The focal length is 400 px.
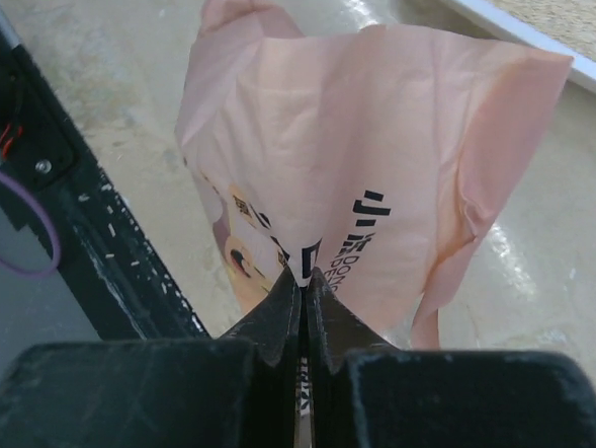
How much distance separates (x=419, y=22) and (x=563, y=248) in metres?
0.222

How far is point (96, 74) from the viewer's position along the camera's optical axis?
1.300 ft

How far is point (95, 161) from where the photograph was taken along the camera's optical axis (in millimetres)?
409

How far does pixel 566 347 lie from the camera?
33.4 cm

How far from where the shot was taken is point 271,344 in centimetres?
7.7

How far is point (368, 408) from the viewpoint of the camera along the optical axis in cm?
3.1

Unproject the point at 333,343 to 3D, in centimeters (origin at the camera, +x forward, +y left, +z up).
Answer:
(7.7, -0.7, -2.3)

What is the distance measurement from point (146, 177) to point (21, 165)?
5.55 inches

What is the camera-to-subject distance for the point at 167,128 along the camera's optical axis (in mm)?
388

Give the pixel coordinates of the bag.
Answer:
[371, 157]

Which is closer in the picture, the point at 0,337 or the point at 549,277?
the point at 549,277

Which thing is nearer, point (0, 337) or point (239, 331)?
point (239, 331)

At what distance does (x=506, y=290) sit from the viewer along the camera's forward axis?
33.8cm

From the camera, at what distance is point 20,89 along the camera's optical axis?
40.4 centimetres

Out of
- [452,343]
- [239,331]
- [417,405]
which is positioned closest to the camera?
[417,405]

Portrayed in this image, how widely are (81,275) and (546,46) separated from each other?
458mm

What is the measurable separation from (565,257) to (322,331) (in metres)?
0.324

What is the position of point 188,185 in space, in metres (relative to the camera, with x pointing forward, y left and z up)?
(0.392, 0.107, 0.037)
